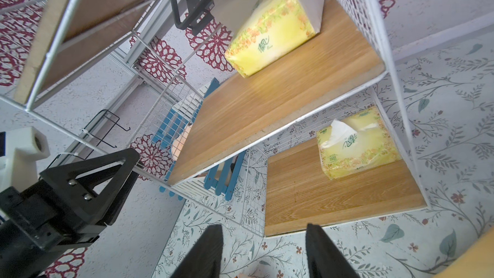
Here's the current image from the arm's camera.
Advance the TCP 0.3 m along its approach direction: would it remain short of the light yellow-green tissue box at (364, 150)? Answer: no
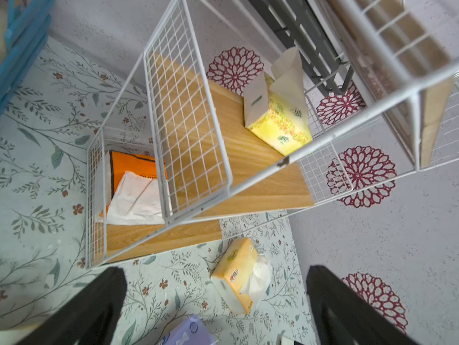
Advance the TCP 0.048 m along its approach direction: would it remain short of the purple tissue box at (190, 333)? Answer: yes
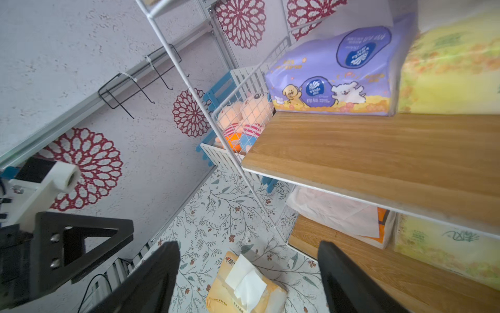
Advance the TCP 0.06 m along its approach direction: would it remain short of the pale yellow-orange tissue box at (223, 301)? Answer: yes
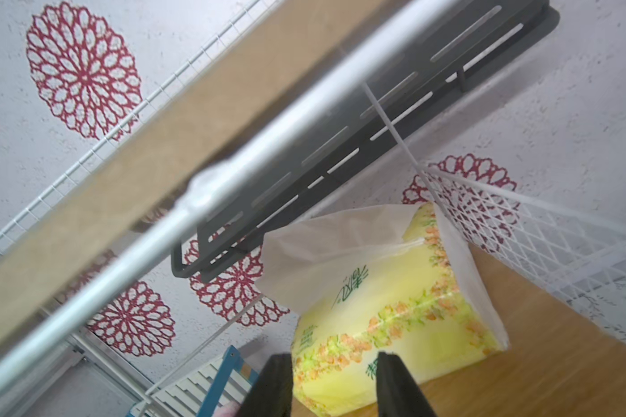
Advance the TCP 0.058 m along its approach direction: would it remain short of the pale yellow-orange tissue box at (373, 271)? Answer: yes
